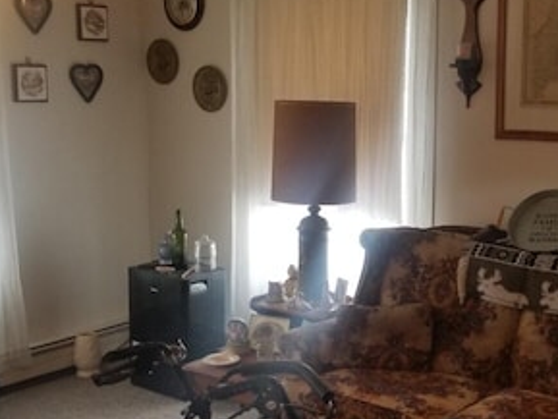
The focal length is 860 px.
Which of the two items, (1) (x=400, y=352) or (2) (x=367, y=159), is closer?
(1) (x=400, y=352)

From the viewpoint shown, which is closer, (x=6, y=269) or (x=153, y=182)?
(x=6, y=269)

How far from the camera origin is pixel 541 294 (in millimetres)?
3555

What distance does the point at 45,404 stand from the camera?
476 cm

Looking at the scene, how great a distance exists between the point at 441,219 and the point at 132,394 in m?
1.96

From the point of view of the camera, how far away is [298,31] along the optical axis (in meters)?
4.72

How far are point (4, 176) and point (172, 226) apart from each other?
3.70 feet

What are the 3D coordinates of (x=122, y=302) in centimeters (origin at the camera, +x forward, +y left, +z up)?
(558, 97, -59)

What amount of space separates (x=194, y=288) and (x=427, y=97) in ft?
5.40

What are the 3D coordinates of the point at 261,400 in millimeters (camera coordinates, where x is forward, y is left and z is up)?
(2712, 52, -598)

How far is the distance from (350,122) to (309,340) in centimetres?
107

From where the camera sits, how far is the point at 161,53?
5.42 m

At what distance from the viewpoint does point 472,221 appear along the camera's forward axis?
13.8ft

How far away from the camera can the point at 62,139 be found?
5.14 meters

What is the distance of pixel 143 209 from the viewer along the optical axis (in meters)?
5.67

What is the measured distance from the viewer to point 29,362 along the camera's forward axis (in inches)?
199

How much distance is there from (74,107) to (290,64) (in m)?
1.32

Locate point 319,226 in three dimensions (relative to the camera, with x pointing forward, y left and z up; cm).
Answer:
(432, -21, -9)

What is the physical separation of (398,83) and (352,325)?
1.29m

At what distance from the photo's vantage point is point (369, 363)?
3776 mm

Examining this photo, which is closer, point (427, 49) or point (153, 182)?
point (427, 49)

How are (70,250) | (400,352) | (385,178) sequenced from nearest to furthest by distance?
(400,352) < (385,178) < (70,250)

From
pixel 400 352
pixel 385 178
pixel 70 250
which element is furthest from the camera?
pixel 70 250
